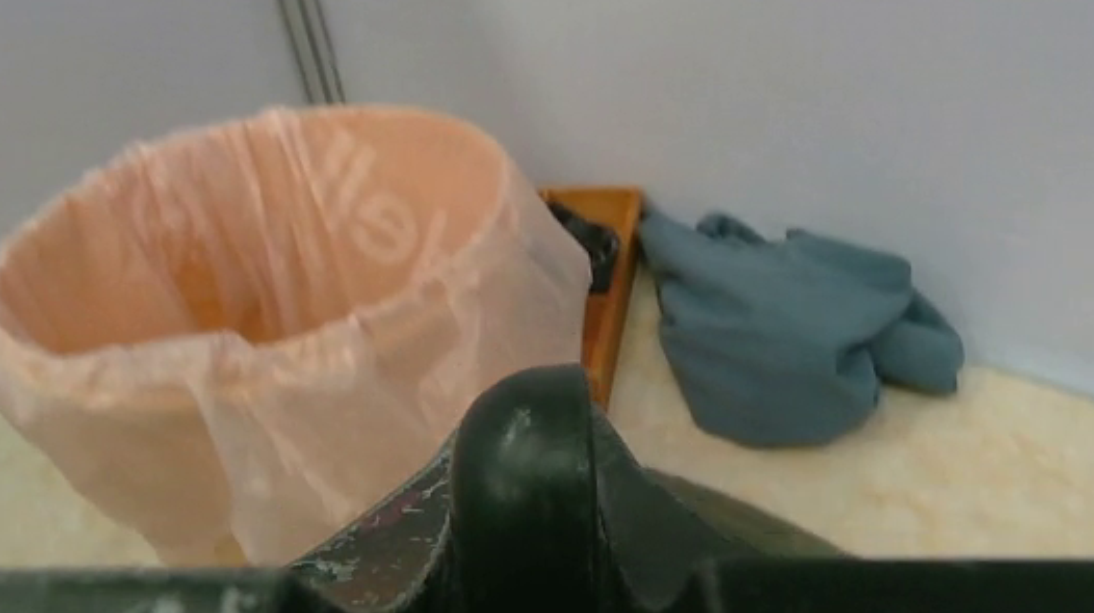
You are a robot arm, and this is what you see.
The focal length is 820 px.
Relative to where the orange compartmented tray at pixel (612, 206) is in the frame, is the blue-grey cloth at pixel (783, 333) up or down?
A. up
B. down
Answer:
B
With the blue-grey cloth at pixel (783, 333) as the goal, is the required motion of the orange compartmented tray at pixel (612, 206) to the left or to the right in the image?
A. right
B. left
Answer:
A
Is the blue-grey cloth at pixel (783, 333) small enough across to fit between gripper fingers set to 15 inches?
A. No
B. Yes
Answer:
B
